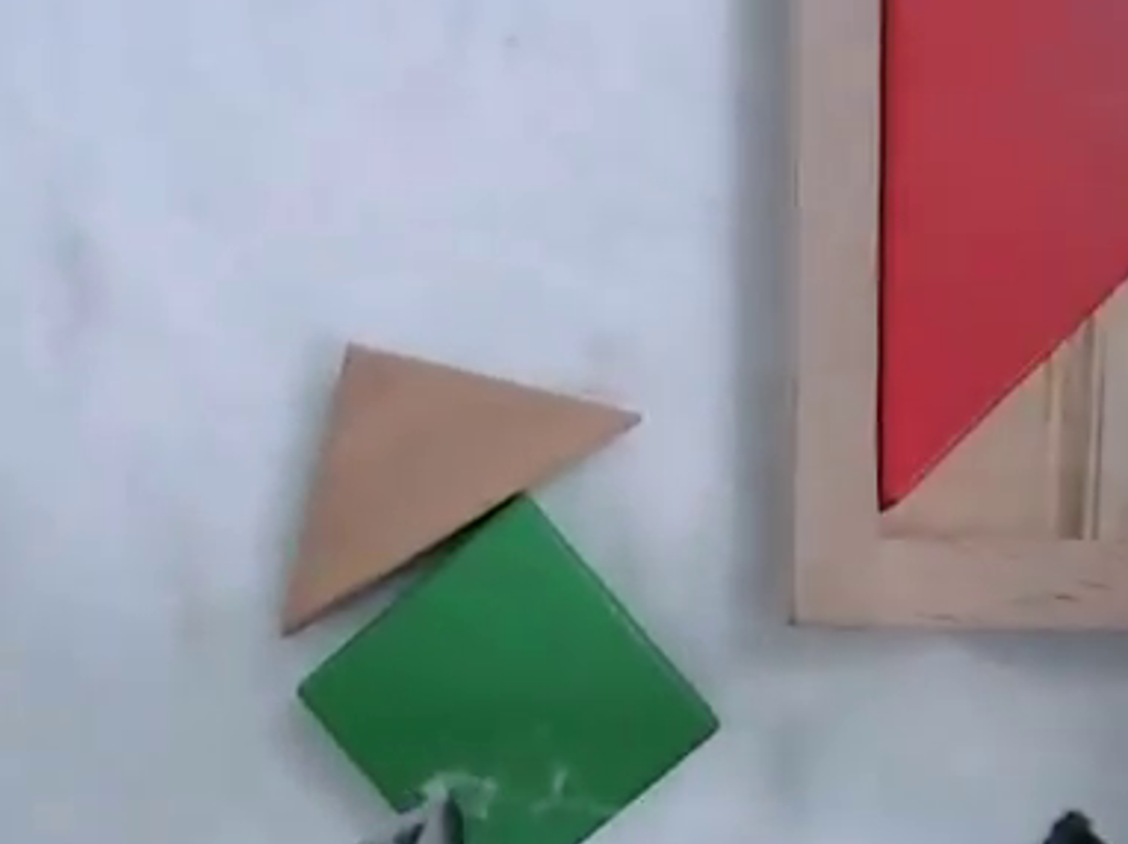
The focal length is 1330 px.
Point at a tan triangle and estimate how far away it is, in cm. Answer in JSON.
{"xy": [432, 447], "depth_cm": 14.7}
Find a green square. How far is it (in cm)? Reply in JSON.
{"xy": [509, 686], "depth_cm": 14.8}
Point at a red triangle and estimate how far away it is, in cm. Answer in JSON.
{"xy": [1094, 57], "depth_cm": 14.0}
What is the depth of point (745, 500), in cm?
15.3
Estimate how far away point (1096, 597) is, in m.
0.142
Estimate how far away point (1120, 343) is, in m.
0.148
